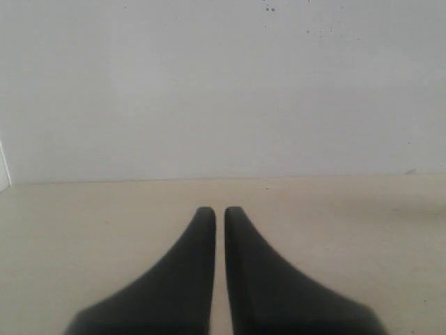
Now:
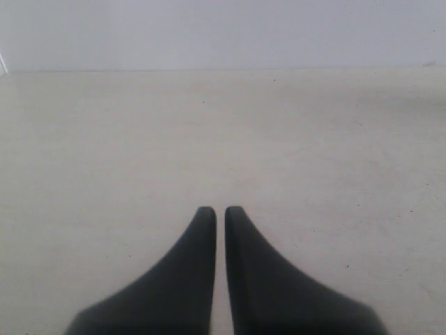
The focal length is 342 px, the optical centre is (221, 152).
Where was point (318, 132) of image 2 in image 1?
[314, 245]
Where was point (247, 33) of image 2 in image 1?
[241, 149]
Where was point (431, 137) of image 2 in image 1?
[424, 249]
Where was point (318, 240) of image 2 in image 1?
out of view
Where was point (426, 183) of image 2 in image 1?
[426, 300]
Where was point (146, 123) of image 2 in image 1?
[147, 238]
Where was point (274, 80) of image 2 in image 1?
[268, 191]
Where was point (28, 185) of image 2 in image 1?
[26, 312]
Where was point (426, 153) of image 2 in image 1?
[421, 266]
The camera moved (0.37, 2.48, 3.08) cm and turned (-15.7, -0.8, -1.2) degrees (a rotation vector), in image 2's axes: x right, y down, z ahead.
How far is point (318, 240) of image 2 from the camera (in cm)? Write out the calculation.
Match in image 1: out of view, so can't triangulate
Estimated depth: about 33.1 cm
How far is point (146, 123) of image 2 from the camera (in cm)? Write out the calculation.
Match in image 1: (147, 238)
Lens distortion: small
Corrected for the turn = (147, 238) rotated by (15.7, 0.8, 1.2) degrees = (153, 141)
Parallax in y = 141 - 123 = 18 px
Pixels from centre = 141 - 152 = -11 px
Depth = (focal length * move down - pixels from centre * move ahead) / parallax = (342 * 2.48 - (-11) * 3.08) / 18 = (848.16 - (-33.88)) / 18 = 882.04 / 18 = 49.0 cm
